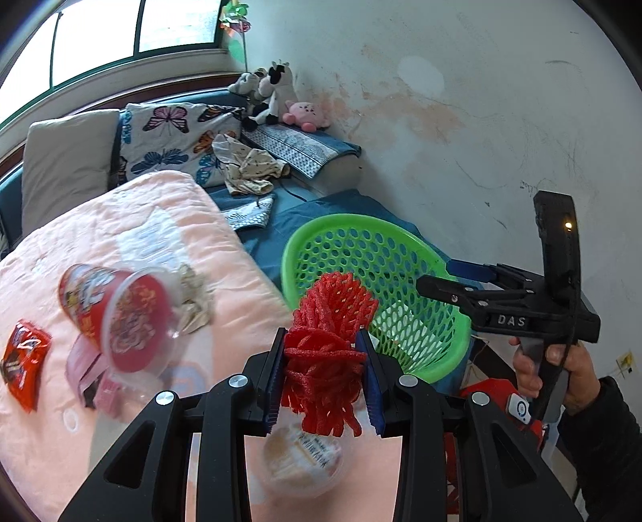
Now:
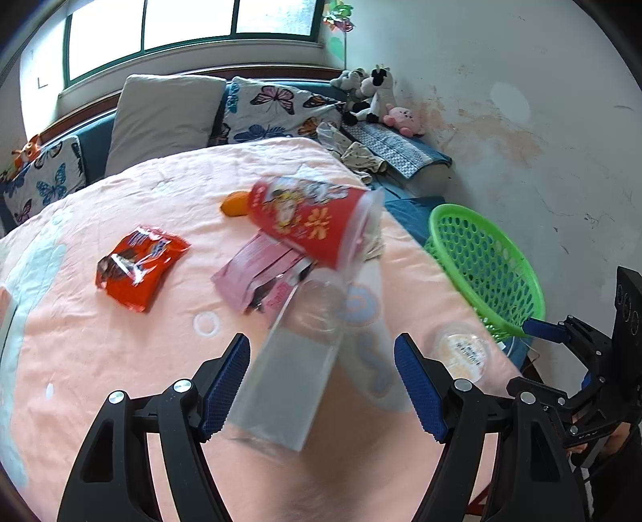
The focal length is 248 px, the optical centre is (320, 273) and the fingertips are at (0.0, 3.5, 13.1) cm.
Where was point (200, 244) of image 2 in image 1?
[58, 335]
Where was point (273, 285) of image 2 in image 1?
[98, 385]
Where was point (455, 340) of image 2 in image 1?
[297, 430]
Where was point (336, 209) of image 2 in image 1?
[94, 317]
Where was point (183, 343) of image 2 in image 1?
[61, 438]
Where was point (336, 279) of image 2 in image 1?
[136, 379]
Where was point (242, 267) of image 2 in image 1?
[72, 369]
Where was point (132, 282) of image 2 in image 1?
[19, 385]
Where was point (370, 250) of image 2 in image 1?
[187, 324]
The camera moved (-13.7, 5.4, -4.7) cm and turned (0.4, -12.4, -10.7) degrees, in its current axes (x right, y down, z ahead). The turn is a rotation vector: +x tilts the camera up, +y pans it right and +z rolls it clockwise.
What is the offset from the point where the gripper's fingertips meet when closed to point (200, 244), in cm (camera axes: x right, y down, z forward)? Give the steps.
In image 1: (58, 335)
Lens distortion: too large to triangulate
Depth by eye ≈ 26.8 cm
Right of the camera ≈ -14.3 cm
Down from the camera ≈ -3.4 cm
Offset = (right, down, depth) − fingertips = (-14.3, -3.4, 26.8) − (0.0, 3.5, 13.1) = (-14.3, -6.9, 13.7) cm
Between the fingers? no
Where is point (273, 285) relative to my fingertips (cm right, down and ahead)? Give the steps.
In image 1: (98, 385)
Lens distortion: too large to triangulate
Depth by eye ≈ 22.1 cm
Right of the camera = (x − centre x) × depth / focal length = (273 − 320) × 22.1 / 248 = -4.2 cm
Down from the camera = (y − centre y) × depth / focal length = (285 − 273) × 22.1 / 248 = 1.1 cm
Offset = (right, down, depth) − fingertips = (-4.2, 1.1, 22.1) − (0.0, 3.5, 13.1) = (-4.2, -2.4, 9.0) cm
Between the fingers? no
